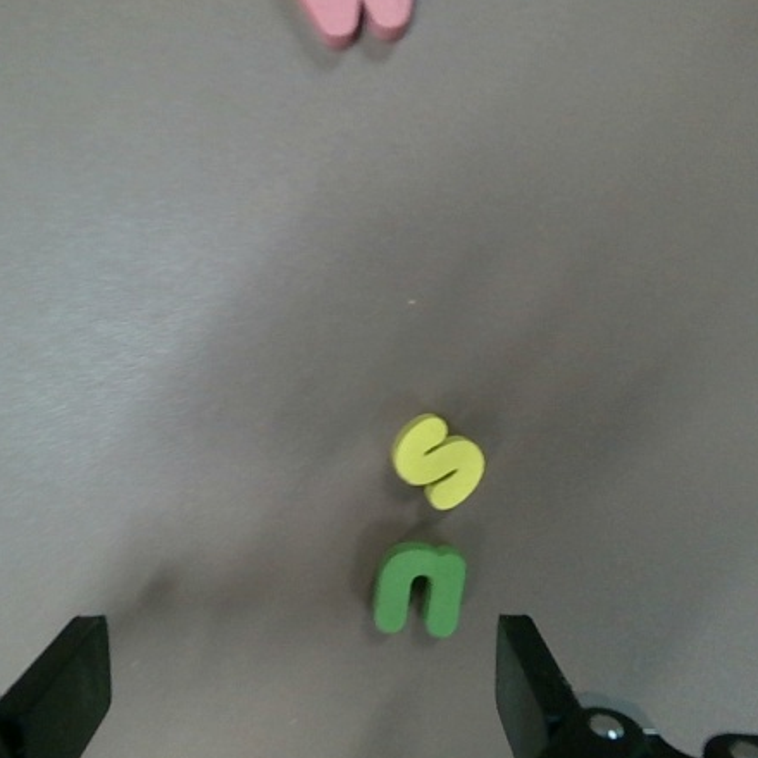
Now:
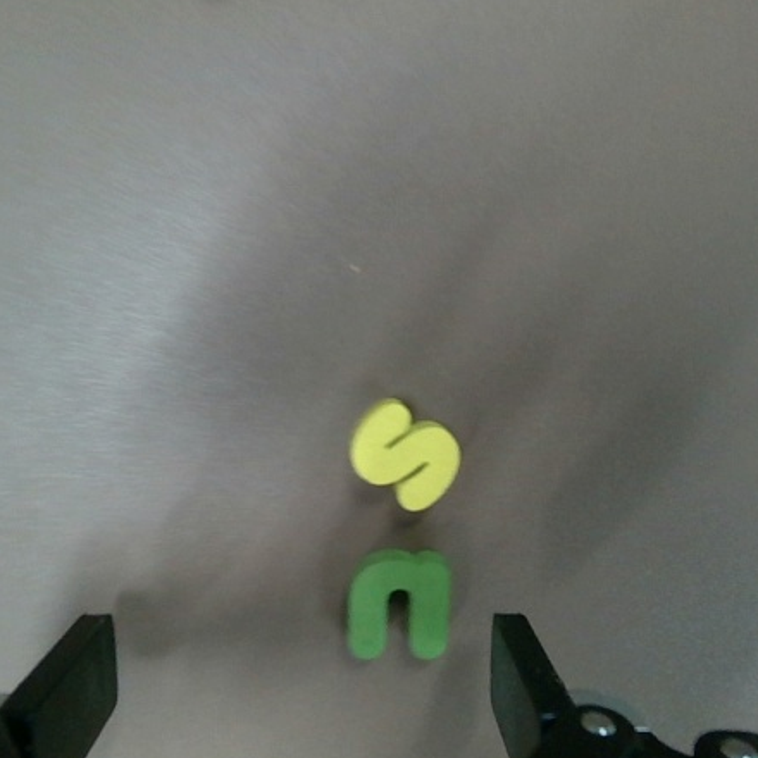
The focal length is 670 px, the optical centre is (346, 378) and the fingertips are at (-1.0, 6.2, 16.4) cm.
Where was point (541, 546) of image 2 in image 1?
[542, 550]
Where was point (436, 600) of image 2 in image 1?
[452, 587]
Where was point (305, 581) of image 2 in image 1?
[341, 562]
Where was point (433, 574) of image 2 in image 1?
[451, 565]
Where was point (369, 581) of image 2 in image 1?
[397, 566]
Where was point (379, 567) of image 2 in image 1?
[407, 555]
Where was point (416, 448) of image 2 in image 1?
[448, 457]
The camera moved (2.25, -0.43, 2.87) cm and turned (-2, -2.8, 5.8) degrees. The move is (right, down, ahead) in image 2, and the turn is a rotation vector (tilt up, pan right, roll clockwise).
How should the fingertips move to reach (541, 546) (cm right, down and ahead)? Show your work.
Same point in image 1: (542, 550)
Lens distortion: small
Without the rotation = (542, 550) rotated by (2, 2.8, -5.8) degrees = (592, 505)
Shift in x = 592 - 541 = 51 px
Pixels from centre = 592 - 346 = 246 px
Depth = (focal length * move right - pixels from centre * move ahead) / shift = (670 * 2.25 - 246 * 2.87) / 51 = (1507.5 - 706.02) / 51 = 801.48 / 51 = 15.7 cm
Right of the camera = (x - centre x) * depth / focal length = (541 - 346) * 15.7 / 670 = 4.6 cm
Down from the camera = (y - centre y) * depth / focal length = (546 - 378) * 15.7 / 670 = 3.9 cm
Offset = (right, down, depth) - fingertips = (4.6, 3.9, 15.7) - (-1.0, 6.2, 16.4) = (5.6, -2.3, -0.7) cm
If I closed now, would that point be between the fingertips? no
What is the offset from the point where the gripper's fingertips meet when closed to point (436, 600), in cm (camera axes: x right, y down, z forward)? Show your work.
Same point in image 1: (452, 587)
Lens distortion: small
Without the rotation = (452, 587) rotated by (2, 2.8, -5.8) degrees = (504, 550)
Shift in x = 504 - 436 = 68 px
Pixels from centre = 504 - 346 = 158 px
Depth = (focal length * move right - pixels from centre * move ahead) / shift = (670 * 2.25 - 158 * 2.87) / 68 = (1507.5 - 453.46) / 68 = 1054.04 / 68 = 15.5 cm
Right of the camera = (x - centre x) * depth / focal length = (436 - 346) * 15.5 / 670 = 2.1 cm
Down from the camera = (y - centre y) * depth / focal length = (600 - 378) * 15.5 / 670 = 5.1 cm
Offset = (right, down, depth) - fingertips = (2.1, 5.1, 15.5) - (-1.0, 6.2, 16.4) = (3.1, -1.1, -0.9) cm
If I closed now, would that point be between the fingertips? maybe
